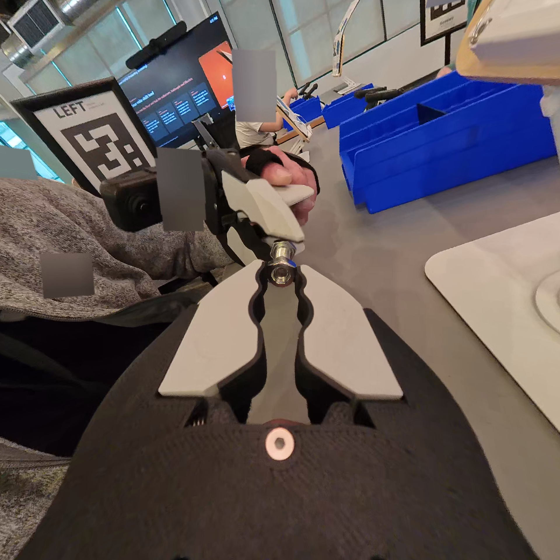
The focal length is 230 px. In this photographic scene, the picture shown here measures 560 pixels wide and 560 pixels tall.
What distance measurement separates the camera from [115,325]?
0.304 meters

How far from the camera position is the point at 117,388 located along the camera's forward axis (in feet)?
0.211

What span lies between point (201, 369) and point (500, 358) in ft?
0.686

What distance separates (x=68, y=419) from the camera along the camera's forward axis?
231 millimetres

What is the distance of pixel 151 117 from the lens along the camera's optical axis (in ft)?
11.355

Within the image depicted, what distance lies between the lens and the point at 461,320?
20.2 cm

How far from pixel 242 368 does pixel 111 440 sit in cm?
3.4

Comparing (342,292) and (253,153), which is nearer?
(342,292)

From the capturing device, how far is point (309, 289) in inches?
4.14

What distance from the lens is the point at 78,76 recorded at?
387.3 cm

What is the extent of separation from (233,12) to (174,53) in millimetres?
1458

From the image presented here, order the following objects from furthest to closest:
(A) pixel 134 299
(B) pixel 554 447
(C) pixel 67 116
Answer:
(C) pixel 67 116 > (A) pixel 134 299 > (B) pixel 554 447

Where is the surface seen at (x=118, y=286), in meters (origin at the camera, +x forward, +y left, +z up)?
(0.327, 0.224, -0.009)

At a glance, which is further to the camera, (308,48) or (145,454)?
(308,48)

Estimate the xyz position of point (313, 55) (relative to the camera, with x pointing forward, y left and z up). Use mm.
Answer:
(3868, -550, 3695)

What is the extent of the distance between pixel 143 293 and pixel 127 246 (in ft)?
0.264

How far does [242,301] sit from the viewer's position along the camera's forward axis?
0.318 ft

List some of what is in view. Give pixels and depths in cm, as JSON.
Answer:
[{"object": "framed marker sign", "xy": [91, 136], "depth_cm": 62.5}, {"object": "nut", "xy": [280, 275], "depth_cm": 14.0}, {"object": "grey sleeve", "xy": [91, 236], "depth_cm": 31.8}]
